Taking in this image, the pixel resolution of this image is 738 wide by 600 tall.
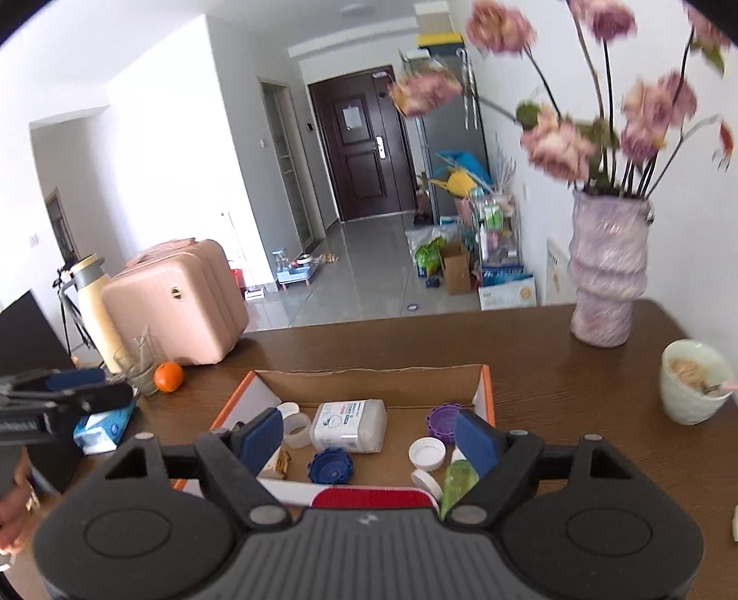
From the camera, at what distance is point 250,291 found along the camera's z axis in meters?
2.976

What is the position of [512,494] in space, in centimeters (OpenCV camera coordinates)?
(3.0, 3.4, 6.3)

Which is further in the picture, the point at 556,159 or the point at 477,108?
the point at 477,108

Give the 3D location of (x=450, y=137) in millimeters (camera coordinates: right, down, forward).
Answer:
(652, -1603, 2434)

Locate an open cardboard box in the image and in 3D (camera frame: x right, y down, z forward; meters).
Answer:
(369,376), at (-0.001, 0.054, 0.428)

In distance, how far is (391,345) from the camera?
588mm

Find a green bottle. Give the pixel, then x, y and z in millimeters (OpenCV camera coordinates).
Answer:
[457, 485], at (85, 149, 307)

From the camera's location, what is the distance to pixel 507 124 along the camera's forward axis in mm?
1607

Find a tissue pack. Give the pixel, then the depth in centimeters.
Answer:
[102,427], 45.2 centimeters

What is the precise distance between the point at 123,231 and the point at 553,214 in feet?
12.193

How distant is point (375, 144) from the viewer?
157.93 inches

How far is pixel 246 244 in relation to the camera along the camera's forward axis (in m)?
2.729

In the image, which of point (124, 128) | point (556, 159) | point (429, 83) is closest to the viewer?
point (556, 159)

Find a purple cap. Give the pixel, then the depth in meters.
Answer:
[443, 418], 0.394 meters

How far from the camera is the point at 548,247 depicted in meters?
1.294

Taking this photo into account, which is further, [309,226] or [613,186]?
[309,226]

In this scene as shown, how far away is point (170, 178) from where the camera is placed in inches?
96.04

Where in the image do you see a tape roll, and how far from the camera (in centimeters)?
(296, 429), 44.0 centimeters

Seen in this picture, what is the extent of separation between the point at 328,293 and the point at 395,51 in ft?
10.894

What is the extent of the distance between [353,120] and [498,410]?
4.515m

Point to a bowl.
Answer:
(694, 381)

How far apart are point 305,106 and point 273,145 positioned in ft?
4.222

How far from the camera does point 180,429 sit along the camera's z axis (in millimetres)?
497
